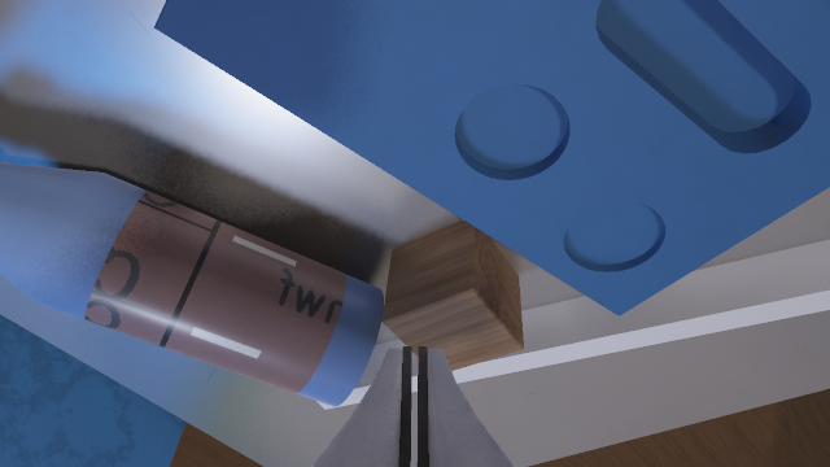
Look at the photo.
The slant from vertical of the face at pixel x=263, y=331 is 53°.
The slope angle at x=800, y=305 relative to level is 0°.
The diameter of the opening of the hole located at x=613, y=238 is 2.9 centimetres.
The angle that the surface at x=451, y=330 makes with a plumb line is 90°.
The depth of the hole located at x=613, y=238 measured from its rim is 0.3 centimetres.
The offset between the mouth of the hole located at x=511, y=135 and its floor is 0.5 centimetres.
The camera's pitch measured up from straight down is 43°.
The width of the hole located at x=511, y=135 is 3.0 centimetres.
